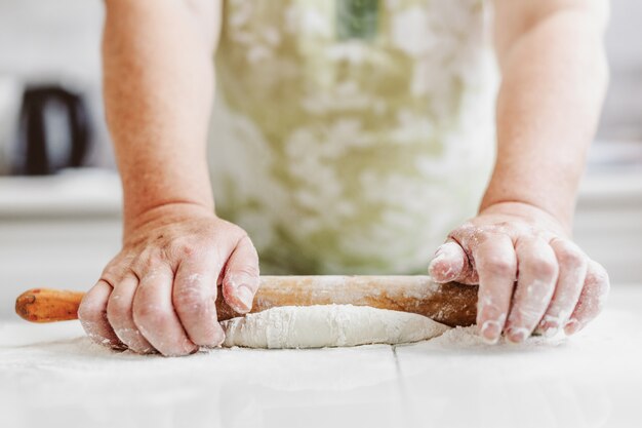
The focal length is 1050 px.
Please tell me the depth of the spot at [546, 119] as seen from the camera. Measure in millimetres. Approx. 741 millimeters
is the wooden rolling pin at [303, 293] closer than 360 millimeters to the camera No
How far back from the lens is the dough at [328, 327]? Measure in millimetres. Approx. 646 millimeters
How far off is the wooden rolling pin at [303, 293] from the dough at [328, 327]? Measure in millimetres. Approx. 33 millimeters
